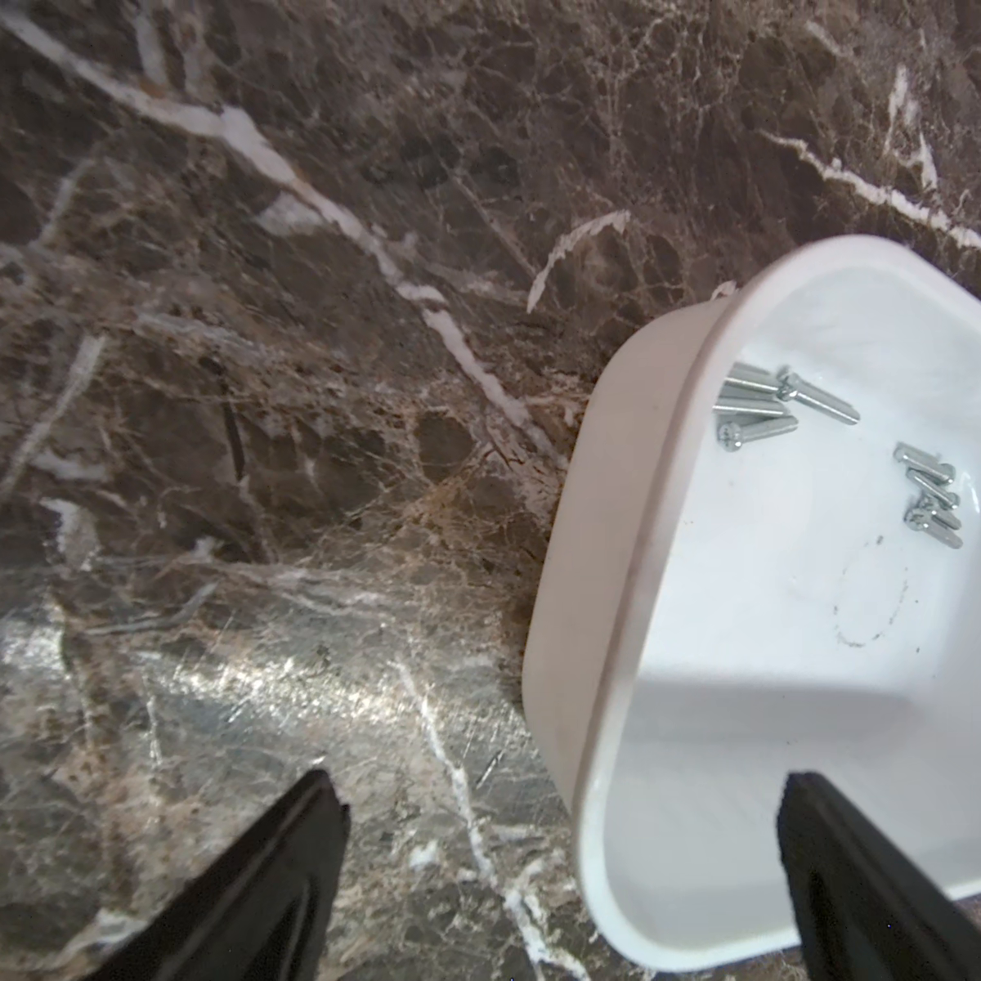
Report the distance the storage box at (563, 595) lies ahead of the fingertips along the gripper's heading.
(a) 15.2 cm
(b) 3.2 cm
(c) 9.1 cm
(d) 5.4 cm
(d) 5.4 cm

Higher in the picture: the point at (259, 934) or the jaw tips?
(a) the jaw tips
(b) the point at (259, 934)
(a) the jaw tips

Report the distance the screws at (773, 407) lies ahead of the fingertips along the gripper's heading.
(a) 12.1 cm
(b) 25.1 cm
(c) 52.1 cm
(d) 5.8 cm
(a) 12.1 cm

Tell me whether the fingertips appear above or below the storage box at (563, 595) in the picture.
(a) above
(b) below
(b) below

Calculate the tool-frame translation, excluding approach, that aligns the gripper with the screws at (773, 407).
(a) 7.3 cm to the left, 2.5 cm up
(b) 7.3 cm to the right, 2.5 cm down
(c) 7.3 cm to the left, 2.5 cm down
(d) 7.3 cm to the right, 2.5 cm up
(d) 7.3 cm to the right, 2.5 cm up

